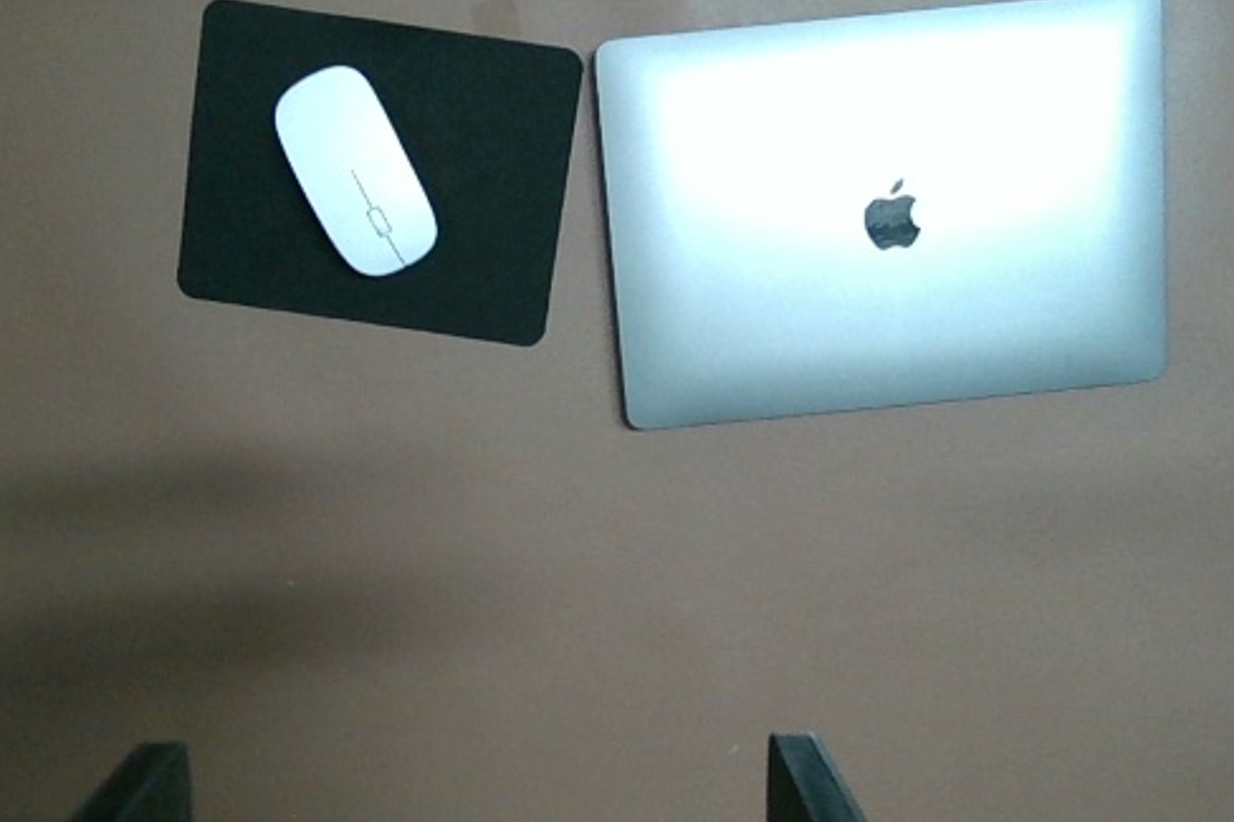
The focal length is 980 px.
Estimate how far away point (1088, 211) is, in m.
0.531
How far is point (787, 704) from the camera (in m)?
0.576
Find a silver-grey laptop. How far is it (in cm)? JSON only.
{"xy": [901, 208], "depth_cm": 53.0}
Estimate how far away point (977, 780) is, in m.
0.583
